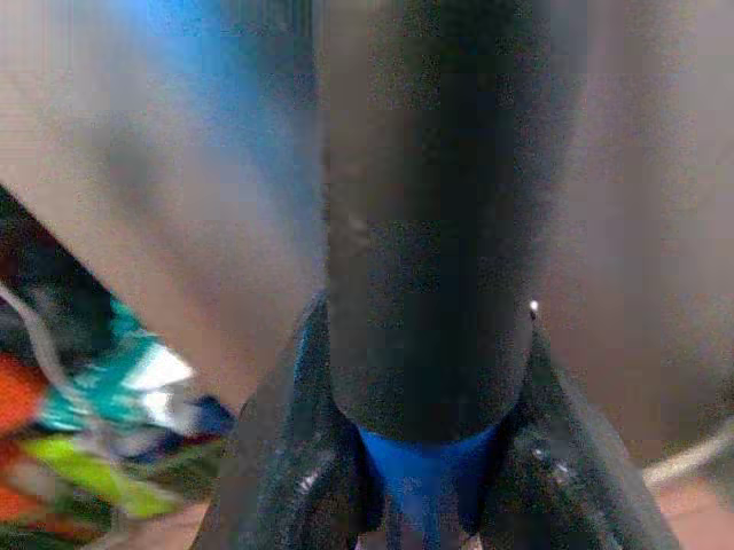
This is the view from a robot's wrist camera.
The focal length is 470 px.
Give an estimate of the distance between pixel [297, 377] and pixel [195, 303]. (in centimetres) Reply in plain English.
It comes to 33.5 cm.
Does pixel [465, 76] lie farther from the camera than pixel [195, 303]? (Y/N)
N
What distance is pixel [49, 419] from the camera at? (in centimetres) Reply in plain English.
70.8 cm or so.
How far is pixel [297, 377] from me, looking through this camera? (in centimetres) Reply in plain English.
Approximately 6.4 cm.
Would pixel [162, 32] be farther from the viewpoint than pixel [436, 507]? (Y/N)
Y
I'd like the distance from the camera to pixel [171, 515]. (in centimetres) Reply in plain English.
Looks like 102.6 cm.
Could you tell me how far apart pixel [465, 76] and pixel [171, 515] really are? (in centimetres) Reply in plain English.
Just about 121.5 cm.
